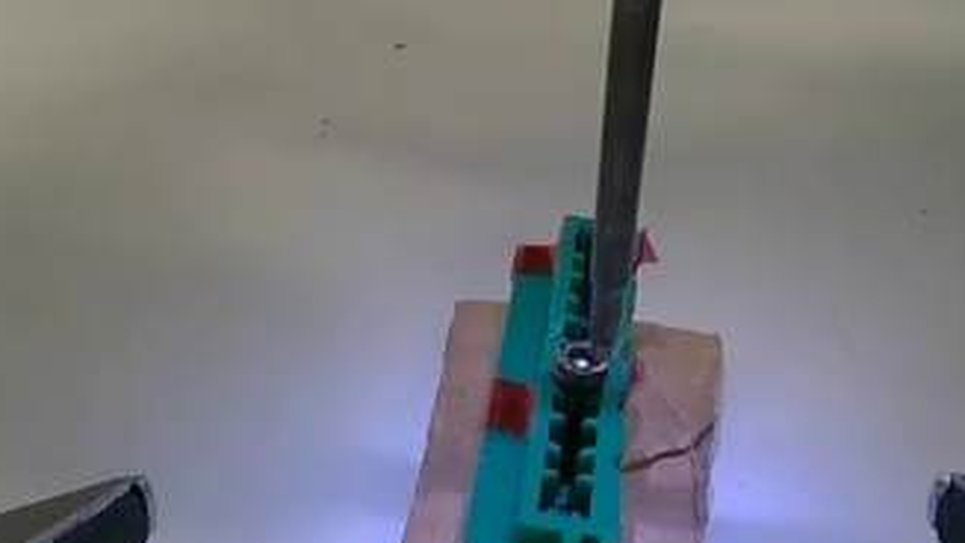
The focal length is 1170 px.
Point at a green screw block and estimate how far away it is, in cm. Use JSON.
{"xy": [544, 512], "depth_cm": 9.0}
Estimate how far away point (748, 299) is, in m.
0.14
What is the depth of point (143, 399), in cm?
12.4
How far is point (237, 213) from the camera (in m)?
0.15
